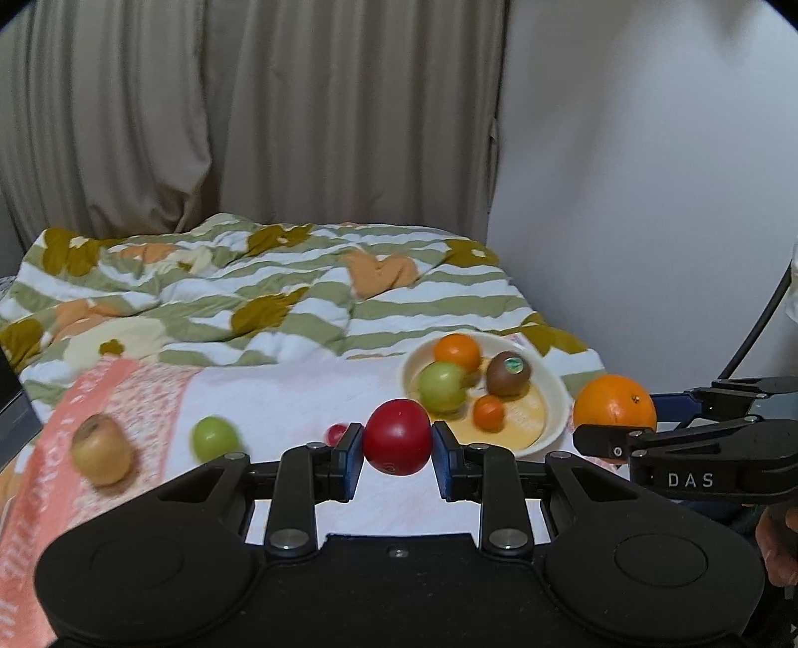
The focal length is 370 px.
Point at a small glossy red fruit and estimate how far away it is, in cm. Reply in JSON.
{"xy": [397, 437], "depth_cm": 13.9}
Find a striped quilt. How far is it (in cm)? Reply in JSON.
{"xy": [231, 291], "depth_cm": 92.2}
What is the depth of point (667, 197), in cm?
62.8
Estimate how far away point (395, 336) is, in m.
0.832
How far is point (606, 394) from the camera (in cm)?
19.5
